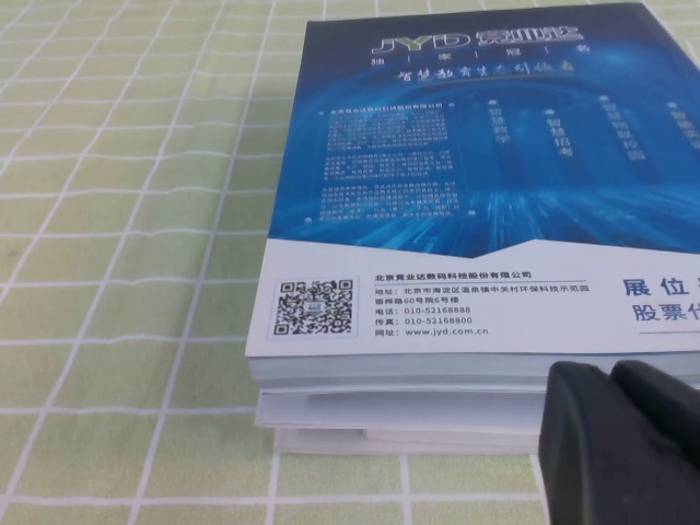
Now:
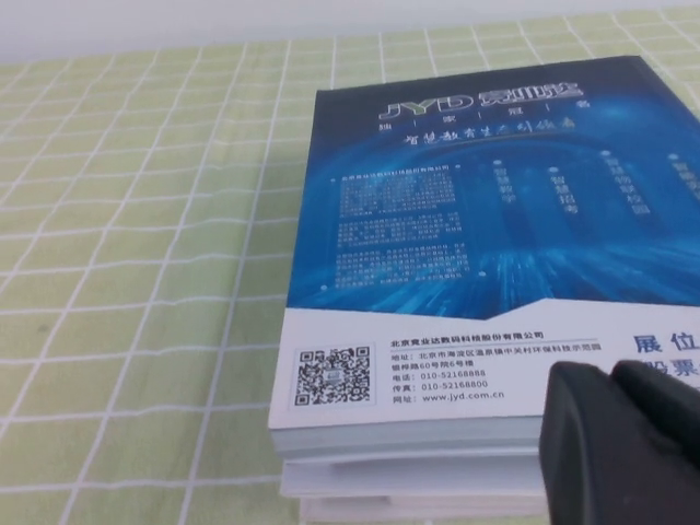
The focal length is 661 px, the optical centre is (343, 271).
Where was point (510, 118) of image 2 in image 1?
[507, 59]
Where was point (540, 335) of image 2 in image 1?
[528, 275]
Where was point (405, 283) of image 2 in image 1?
[392, 219]
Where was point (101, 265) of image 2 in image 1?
[75, 192]
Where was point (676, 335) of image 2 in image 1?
[666, 280]
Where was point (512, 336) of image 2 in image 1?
[499, 275]
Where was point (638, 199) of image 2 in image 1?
[634, 145]
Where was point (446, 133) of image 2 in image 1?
[441, 71]
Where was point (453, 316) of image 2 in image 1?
[440, 253]
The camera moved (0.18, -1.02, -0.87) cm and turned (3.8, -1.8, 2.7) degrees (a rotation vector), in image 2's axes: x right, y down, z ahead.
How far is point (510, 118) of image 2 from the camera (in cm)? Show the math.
Match in image 1: (507, 59)
Lens distortion: small
Corrected for the turn = (507, 59) rotated by (-3.8, 1.8, -2.7) degrees = (517, 97)
Disparity in y = 97 − 118 = -21 px
Pixels from centre = 97 − 271 = -174 px
Depth = (focal length × move down − pixels from centre × move ahead) ÷ disparity = (661 × (-1.02) − (-174) × (-0.87)) ÷ (-21) = (-674.22 − 151.38) ÷ (-21) = -825.6 ÷ (-21) = 39.3 cm
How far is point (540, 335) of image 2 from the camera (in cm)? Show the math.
Match in image 1: (528, 275)
Lens distortion: small
Corrected for the turn = (528, 275) rotated by (-3.8, 1.8, -2.7) degrees = (552, 310)
Disparity in y = 310 − 335 = -25 px
Pixels from centre = 310 − 271 = 39 px
Depth = (focal length × move down − pixels from centre × move ahead) ÷ disparity = (661 × (-1.02) − 39 × (-0.87)) ÷ (-25) = (-674.22 − (-33.93)) ÷ (-25) = -640.29 ÷ (-25) = 25.6 cm
